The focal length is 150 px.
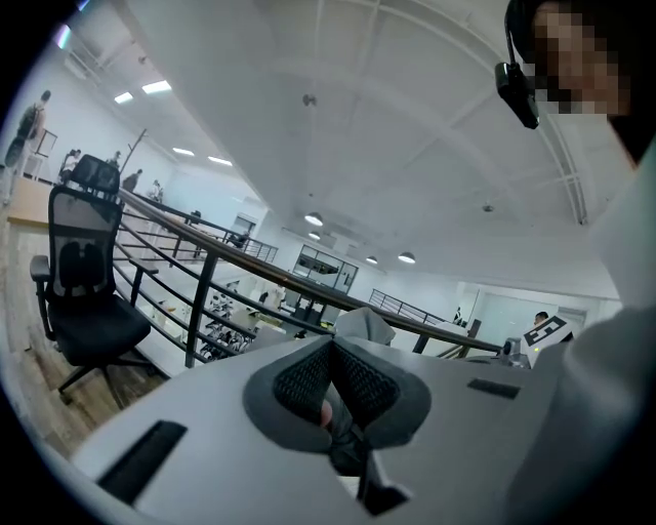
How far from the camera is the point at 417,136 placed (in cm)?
197.7

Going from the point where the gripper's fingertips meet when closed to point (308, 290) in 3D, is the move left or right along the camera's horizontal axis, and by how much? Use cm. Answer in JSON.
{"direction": "left", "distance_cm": 11.9}

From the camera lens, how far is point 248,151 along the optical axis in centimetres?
223.2

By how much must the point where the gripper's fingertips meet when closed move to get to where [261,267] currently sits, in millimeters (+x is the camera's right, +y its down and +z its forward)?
(-355, -19, 645)

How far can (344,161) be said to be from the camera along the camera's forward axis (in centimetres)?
321.6

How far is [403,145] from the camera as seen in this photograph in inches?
89.73

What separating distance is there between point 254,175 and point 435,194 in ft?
13.181

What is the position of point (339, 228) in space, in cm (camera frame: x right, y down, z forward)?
(44.1, -142.1, 670.1)

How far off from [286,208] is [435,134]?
5094 millimetres

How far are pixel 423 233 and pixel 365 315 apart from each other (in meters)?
5.222

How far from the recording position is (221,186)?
453.6 cm

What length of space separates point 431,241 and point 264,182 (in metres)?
5.271

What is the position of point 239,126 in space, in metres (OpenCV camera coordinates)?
(-1.354, -2.010, 1.692)

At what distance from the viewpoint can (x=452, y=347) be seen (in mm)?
2572

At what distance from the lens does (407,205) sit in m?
3.773

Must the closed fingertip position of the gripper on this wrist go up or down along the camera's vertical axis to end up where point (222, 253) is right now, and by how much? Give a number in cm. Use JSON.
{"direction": "up", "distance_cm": 8.8}

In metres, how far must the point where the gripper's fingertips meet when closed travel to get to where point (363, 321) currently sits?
0.183

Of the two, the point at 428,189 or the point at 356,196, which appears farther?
the point at 356,196

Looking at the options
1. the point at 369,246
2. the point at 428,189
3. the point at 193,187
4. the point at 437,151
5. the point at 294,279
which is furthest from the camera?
the point at 369,246

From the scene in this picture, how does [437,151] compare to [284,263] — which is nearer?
[437,151]

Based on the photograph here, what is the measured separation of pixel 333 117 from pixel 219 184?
4.591 metres

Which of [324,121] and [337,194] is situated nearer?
[324,121]

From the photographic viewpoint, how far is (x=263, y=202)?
415.9cm

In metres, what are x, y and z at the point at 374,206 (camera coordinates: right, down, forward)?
(1.346, -1.618, 4.415)

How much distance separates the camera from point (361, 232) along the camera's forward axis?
634.5cm

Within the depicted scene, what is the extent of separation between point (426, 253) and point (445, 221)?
63.87 inches

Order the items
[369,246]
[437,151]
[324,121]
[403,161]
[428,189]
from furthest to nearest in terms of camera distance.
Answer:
[369,246], [428,189], [403,161], [324,121], [437,151]
